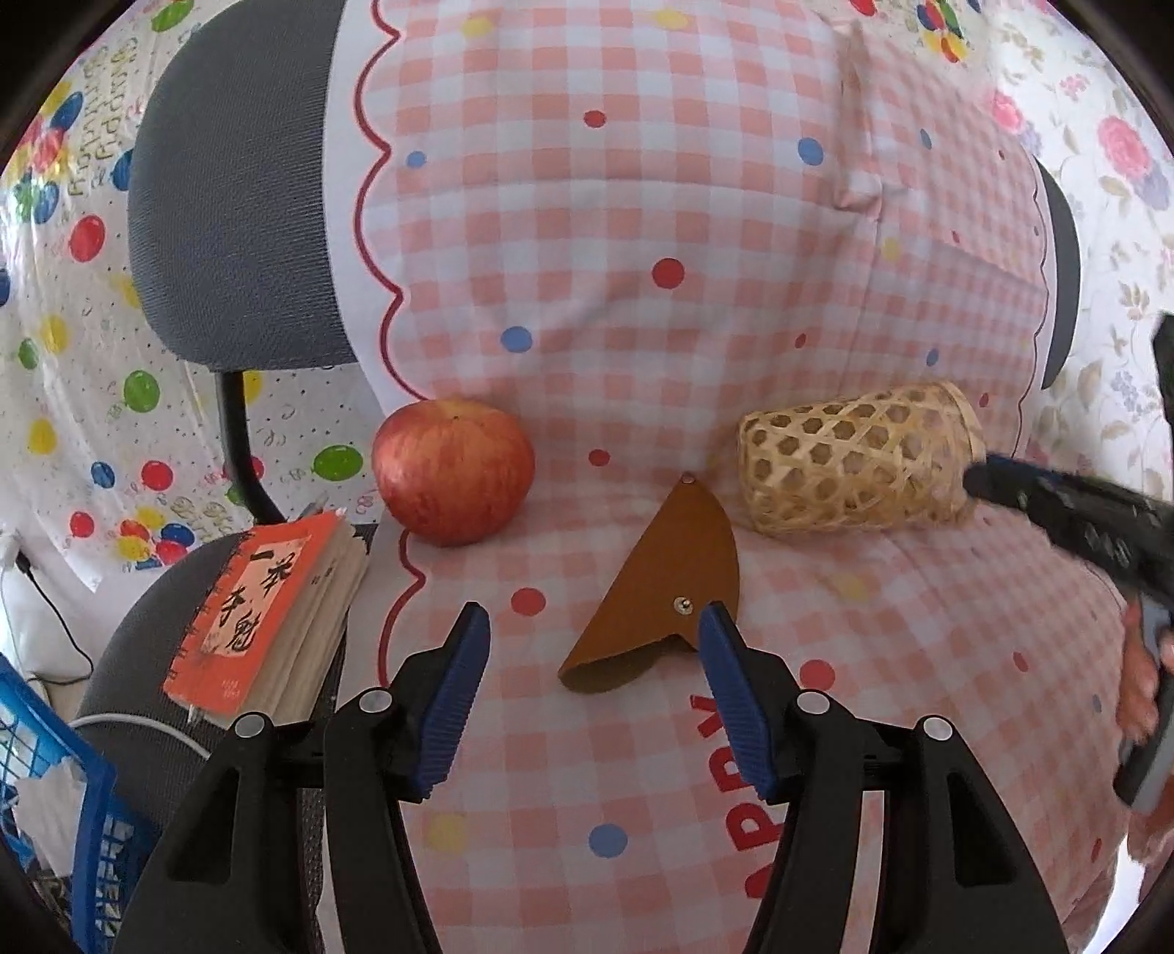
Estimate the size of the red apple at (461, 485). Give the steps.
Real size: about 7.2 cm
Edges: (433, 400), (480, 541)
Size in pixels = sqrt((480 - 433)^2 + (541 - 400)^2) = 149 px
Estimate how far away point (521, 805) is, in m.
0.125
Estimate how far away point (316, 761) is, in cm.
6.1
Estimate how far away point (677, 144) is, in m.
0.150
